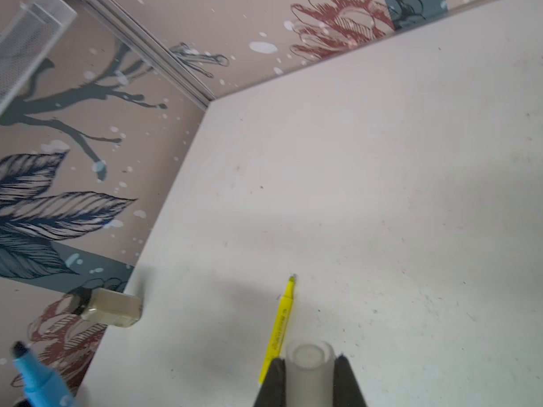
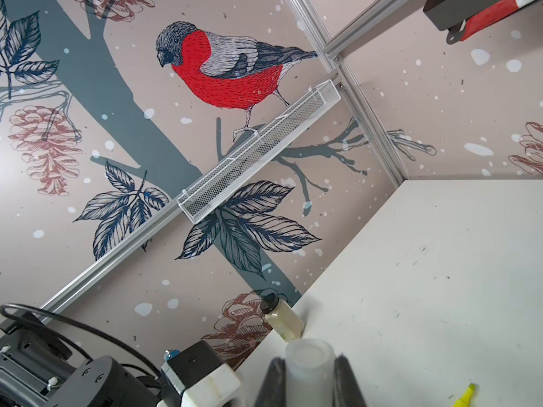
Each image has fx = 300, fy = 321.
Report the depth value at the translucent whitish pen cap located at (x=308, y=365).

8.3 centimetres

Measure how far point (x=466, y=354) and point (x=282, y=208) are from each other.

52.3 centimetres

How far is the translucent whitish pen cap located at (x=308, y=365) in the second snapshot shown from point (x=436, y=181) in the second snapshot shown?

79.0 centimetres

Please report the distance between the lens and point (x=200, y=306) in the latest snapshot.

76.1 centimetres

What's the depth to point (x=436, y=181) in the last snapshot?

74.1 centimetres

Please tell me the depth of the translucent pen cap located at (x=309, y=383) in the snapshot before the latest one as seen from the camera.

8.6 centimetres

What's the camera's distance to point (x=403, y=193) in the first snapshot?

34.0 centimetres

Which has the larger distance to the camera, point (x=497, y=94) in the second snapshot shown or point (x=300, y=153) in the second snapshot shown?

point (x=300, y=153) in the second snapshot shown

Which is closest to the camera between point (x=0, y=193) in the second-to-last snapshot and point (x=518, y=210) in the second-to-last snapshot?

point (x=518, y=210) in the second-to-last snapshot

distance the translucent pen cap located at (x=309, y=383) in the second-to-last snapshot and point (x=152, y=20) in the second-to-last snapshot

81.5 centimetres

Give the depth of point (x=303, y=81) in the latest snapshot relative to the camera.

80.9 centimetres

